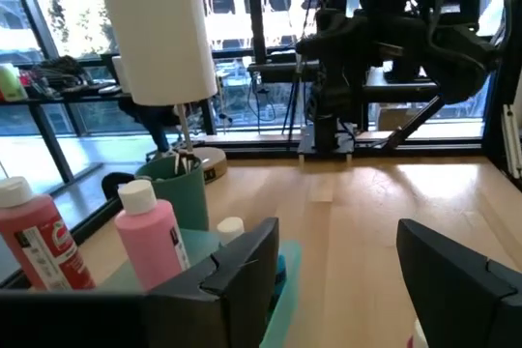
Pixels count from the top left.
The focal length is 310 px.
1. Which side of the white cap seen at (x=14, y=192), right or left from the camera's view, is farther from the small pink bottle seen at (x=145, y=221) for a hand to reach in?
Left
2. From the camera's view, does putting your hand on the right side of the small pink bottle seen at (x=145, y=221) and pushing move the small pink bottle seen at (x=145, y=221) toward the white cap seen at (x=14, y=192)?
Yes
